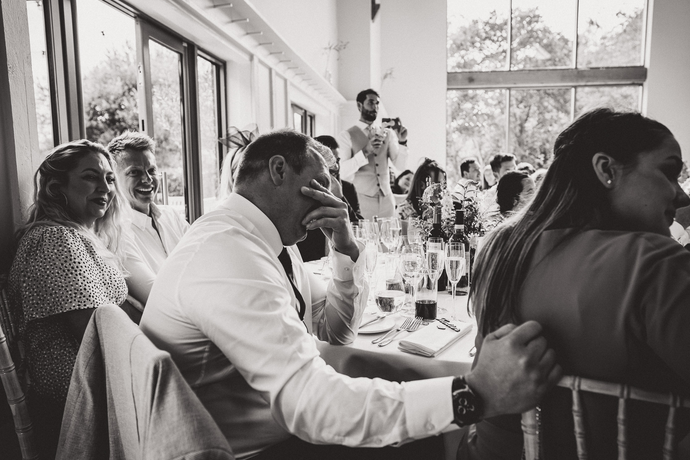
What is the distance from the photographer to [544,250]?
0.88 metres

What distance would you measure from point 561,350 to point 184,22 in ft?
10.3

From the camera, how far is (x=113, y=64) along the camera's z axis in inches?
133

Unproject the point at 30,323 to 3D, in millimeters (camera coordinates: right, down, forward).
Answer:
(-986, 293, 1430)

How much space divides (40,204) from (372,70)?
7.12 metres

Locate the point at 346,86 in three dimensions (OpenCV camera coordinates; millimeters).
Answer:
(33, -2471, 7820)

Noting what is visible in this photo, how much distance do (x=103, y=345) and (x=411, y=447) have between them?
903 millimetres

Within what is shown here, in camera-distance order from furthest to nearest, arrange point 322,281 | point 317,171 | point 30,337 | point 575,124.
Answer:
point 322,281, point 30,337, point 317,171, point 575,124

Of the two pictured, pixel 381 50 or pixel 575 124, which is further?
pixel 381 50

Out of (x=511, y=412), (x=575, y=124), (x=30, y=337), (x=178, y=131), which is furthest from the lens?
(x=178, y=131)

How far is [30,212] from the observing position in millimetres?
1605

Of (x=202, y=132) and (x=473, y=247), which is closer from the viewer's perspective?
(x=473, y=247)

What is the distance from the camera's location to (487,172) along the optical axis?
6.25 metres

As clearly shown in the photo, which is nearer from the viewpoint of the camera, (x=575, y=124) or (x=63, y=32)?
(x=575, y=124)

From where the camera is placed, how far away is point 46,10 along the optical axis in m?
2.16

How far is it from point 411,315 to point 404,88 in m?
8.01

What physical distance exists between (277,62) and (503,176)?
2808mm

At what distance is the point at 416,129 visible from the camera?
9014 mm

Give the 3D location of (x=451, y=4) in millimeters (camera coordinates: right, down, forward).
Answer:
(2172, -4587, 9201)

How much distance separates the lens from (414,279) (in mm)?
1717

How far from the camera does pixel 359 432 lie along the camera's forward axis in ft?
2.50

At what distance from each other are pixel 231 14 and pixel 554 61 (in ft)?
25.4

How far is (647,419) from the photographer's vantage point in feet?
2.62
